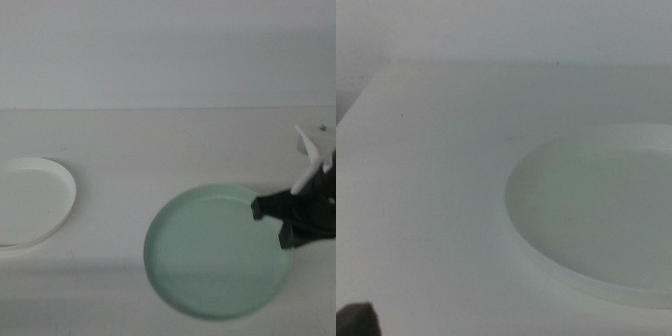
> From where this photo was taken, how far away is the white bowl at [657, 211]? A rough figure will do. Answer in a sentence.
I'd estimate 40 centimeters.
> Tell me if point [438, 258] is beyond 91 centimeters from the camera.
No
> How far would I have to move to get from the white bowl at [657, 211] to point [659, 258] in a straight line? A rough figure will do. Tell me briefly.
Close to 5 centimeters.
> How much further from the camera does point [490, 32] appear to be than point [636, 261]? A rough figure will do. Answer in a sentence.
The gap is 26 centimeters.
> I want to know how far point [438, 258] is from point [490, 32]. A rough figure will do. Tell me briefly.
About 31 centimeters, straight-line.
> From where this photo was taken, how far away is point [585, 311]? A rough figure will do. Answer in a sentence.
Point [585, 311] sits about 33 centimeters away.
